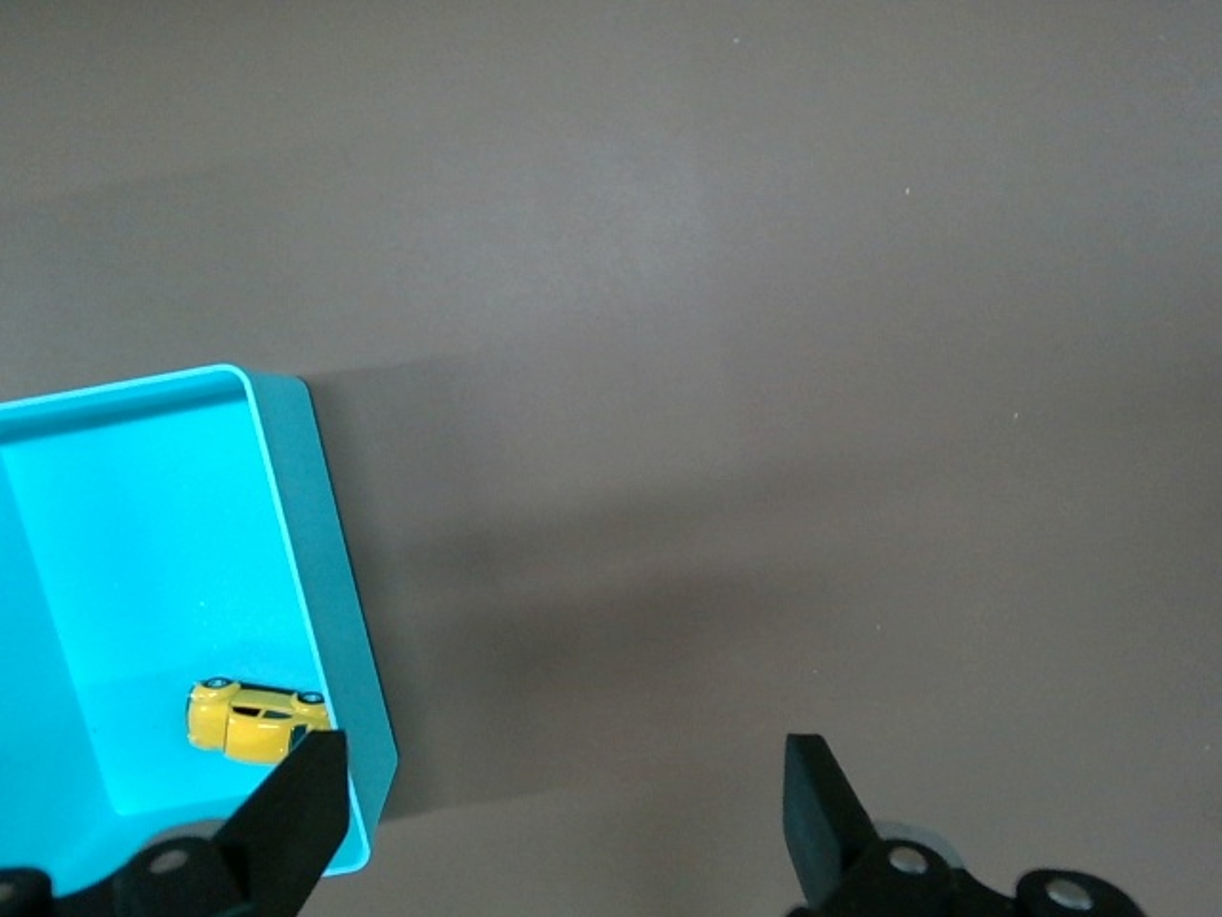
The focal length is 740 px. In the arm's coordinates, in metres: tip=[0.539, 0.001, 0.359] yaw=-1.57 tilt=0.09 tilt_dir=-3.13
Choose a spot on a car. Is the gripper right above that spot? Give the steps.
Car: pixel (254, 715)
Where the gripper would land: (601, 463)
Error right in the picture ≈ -0.246 m
Error up in the picture ≈ -0.168 m
Picture right, in the arm's axes = (cos(yaw), sin(yaw)) = (cos(-1.57), sin(-1.57)) = (0.001, -1.000)
Picture up, in the arm's axes = (-sin(yaw), cos(yaw)) = (1.000, 0.001)
Move = error right × picture right + error up × picture up = -0.246 × (0.001, -1.000) + (-0.168) × (1.000, 0.001) = (-0.168, 0.246) m
Goal = tip + move = (0.539, 0.001) + (-0.168, 0.246) = (0.371, 0.247) m
Length of the move = √((-0.168)² + 0.246²) = 0.298 m
Lined up (within 0.02 m)? 0.298 ≥ 0.02, so no
